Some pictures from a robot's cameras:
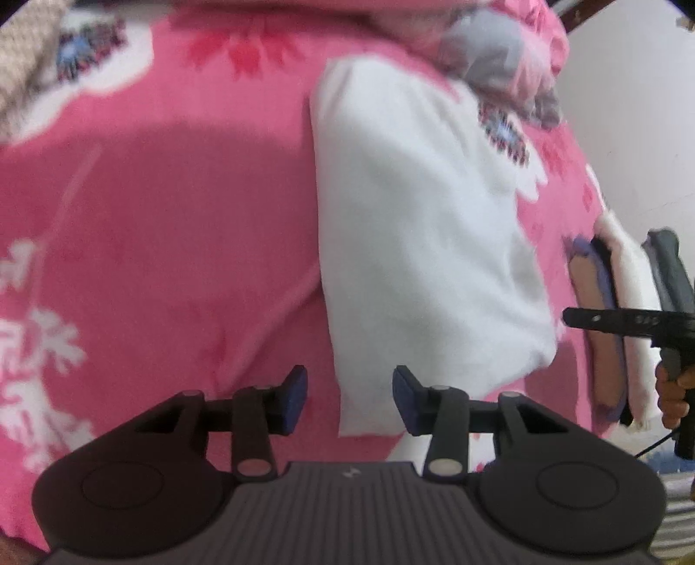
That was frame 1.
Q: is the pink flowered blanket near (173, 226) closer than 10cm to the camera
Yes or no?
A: No.
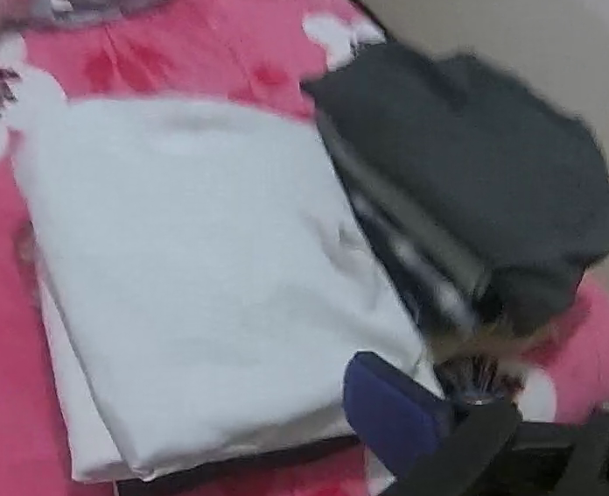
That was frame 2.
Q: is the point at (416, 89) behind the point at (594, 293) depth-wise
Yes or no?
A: No.
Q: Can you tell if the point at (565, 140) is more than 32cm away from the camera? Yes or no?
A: Yes.
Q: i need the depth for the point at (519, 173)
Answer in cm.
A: Approx. 55.2cm.
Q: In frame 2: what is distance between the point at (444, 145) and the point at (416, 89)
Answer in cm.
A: Approx. 6.9cm.
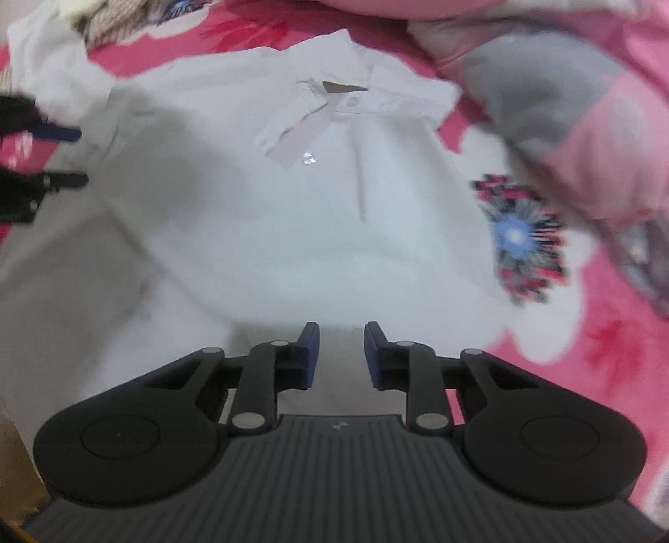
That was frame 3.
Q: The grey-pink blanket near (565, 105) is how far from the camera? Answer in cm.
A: Approx. 17.7cm.
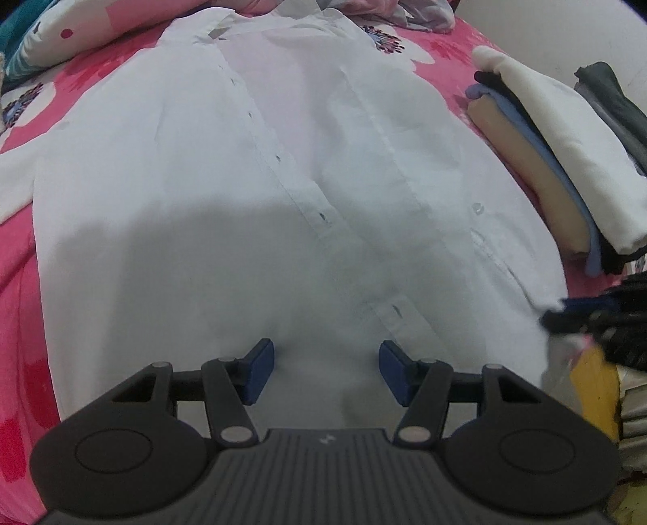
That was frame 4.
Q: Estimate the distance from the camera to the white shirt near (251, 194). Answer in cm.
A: Approx. 19.7cm.
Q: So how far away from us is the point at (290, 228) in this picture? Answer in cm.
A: Approx. 19.1cm.
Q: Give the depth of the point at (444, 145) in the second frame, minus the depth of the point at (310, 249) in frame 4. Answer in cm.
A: 35.9cm.
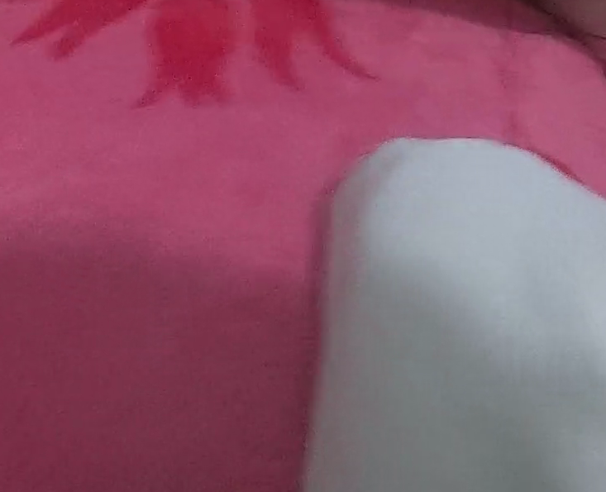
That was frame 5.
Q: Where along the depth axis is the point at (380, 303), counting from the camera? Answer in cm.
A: Approx. 16.7cm.
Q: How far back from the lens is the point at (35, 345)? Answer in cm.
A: Approx. 14.6cm.
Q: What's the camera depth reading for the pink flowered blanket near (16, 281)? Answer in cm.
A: Approx. 15.1cm.
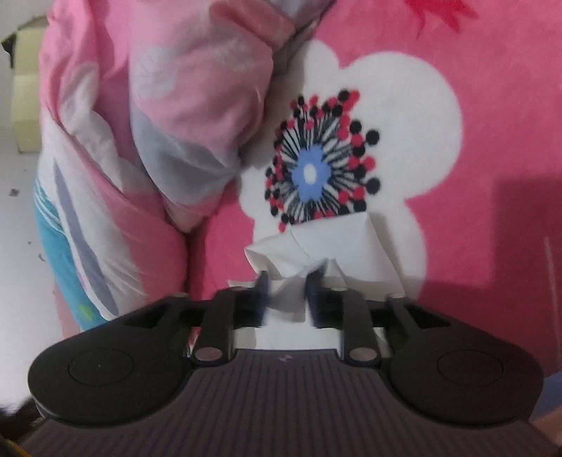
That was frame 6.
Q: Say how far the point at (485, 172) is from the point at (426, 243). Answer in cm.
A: Approx. 5.5cm.
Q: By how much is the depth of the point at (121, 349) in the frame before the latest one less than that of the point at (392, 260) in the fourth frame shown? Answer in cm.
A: 3.3cm.
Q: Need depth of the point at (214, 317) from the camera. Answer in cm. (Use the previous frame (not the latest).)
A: Approx. 17.0cm.
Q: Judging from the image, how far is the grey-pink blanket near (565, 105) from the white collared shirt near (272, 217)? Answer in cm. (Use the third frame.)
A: Approx. 25.9cm.
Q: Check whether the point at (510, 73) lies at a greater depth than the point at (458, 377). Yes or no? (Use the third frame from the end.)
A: Yes.
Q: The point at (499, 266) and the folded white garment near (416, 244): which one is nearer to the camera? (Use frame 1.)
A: The folded white garment near (416, 244).
